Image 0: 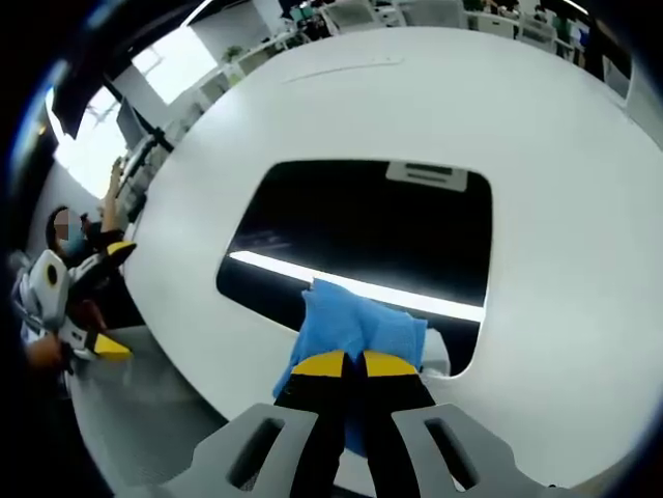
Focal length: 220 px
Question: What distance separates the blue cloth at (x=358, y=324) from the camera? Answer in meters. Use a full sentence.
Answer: From where the picture was taken, the blue cloth at (x=358, y=324) is about 0.115 meters away.

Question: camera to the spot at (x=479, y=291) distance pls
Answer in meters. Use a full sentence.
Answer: By my estimate, the spot at (x=479, y=291) is 0.120 meters from the camera.

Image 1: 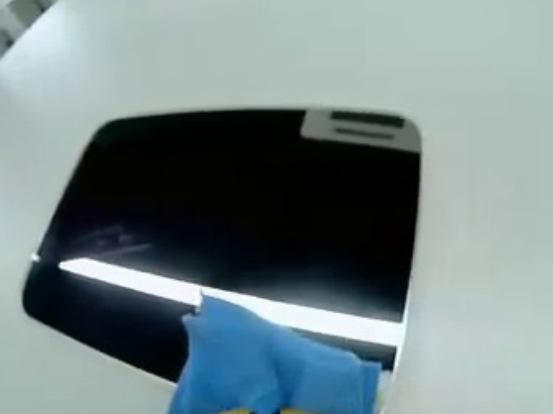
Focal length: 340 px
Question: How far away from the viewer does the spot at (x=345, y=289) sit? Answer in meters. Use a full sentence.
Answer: The distance between the lens and the spot at (x=345, y=289) is 0.140 meters.

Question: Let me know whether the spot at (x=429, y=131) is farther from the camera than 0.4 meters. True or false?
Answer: false

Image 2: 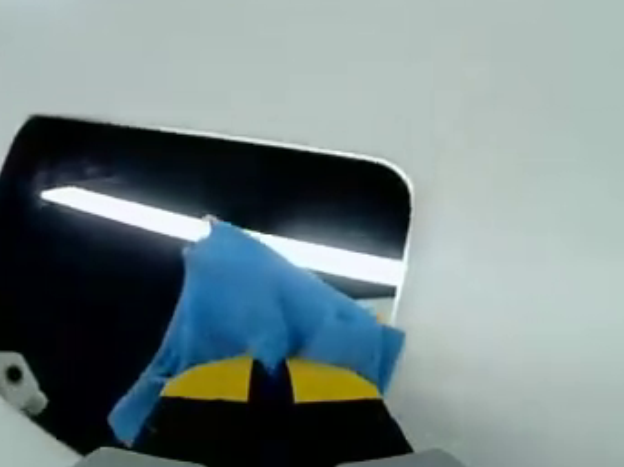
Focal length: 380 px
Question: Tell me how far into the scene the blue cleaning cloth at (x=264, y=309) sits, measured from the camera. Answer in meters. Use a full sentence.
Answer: The range from the camera to the blue cleaning cloth at (x=264, y=309) is 0.118 meters.

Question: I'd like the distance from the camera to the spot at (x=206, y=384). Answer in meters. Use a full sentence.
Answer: The camera is separated from the spot at (x=206, y=384) by 0.092 meters.

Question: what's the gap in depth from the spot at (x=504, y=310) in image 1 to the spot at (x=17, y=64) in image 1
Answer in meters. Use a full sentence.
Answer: The camera's distance to the spot at (x=17, y=64) in image 1 is greater than its distance to the spot at (x=504, y=310) in image 1 by 0.365 meters.

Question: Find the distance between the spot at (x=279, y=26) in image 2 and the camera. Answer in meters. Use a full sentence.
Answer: In camera coordinates, the spot at (x=279, y=26) in image 2 has a depth of 0.177 meters.

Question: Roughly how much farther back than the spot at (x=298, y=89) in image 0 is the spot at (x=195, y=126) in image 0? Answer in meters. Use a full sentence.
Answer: The depth gap between the spot at (x=298, y=89) in image 0 and the farther spot at (x=195, y=126) in image 0 is 0.212 meters.

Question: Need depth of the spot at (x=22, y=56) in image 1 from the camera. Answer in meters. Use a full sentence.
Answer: The distance between the lens and the spot at (x=22, y=56) in image 1 is 0.507 meters.

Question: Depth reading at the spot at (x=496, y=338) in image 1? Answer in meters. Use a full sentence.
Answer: The camera sees the spot at (x=496, y=338) in image 1 at a depth of 0.118 meters.

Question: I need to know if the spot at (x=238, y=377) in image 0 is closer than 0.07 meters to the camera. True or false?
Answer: false

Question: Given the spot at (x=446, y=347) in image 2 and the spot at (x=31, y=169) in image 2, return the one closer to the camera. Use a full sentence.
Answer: Between the spot at (x=446, y=347) in image 2 and the spot at (x=31, y=169) in image 2, the one closer to the camera is the spot at (x=446, y=347) in image 2.

